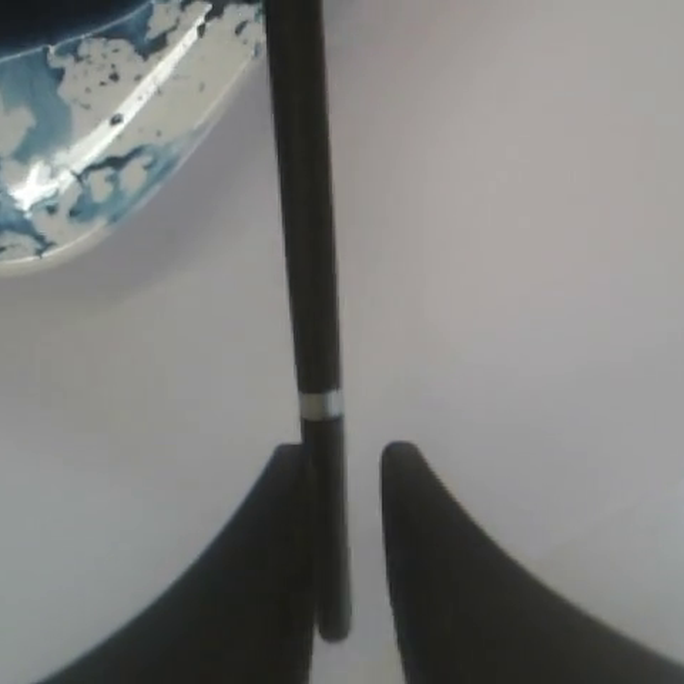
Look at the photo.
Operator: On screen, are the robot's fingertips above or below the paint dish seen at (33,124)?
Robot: below
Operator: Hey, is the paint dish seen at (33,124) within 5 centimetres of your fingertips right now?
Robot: no
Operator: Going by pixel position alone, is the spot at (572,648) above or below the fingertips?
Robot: below
